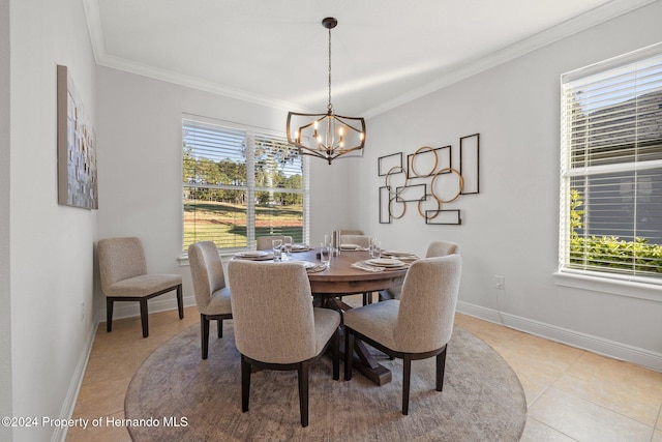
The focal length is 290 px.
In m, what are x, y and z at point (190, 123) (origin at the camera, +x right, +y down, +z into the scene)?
(-1.71, -1.19, 3.57)

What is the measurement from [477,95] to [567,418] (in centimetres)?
289

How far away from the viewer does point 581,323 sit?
8.02ft

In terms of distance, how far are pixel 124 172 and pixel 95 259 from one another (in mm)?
939

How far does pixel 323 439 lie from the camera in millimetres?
1420

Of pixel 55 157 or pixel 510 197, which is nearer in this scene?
pixel 55 157

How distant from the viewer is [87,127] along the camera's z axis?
7.50 feet

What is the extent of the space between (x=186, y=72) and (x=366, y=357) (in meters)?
3.51

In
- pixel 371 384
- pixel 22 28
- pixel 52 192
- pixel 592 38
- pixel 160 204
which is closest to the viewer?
pixel 22 28

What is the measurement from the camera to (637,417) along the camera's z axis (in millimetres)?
1601

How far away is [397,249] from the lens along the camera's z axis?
13.2 ft

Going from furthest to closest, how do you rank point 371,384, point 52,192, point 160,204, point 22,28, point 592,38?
point 160,204
point 592,38
point 371,384
point 52,192
point 22,28

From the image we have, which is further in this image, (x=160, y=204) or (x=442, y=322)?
(x=160, y=204)

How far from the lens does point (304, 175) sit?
4.51m

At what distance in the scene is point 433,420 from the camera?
1.56 metres

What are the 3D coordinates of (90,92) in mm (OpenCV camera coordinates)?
(-2179, -1162, 2646)

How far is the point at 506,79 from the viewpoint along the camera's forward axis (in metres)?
2.90

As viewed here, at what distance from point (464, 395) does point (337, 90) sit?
3.48 m

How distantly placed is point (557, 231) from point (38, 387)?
11.5ft

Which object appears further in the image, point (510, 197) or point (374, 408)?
point (510, 197)

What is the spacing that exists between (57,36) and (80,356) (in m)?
1.99

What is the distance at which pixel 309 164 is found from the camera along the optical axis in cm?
453

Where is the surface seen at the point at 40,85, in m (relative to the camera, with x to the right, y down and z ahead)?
(-1.25, -0.58, 1.26)
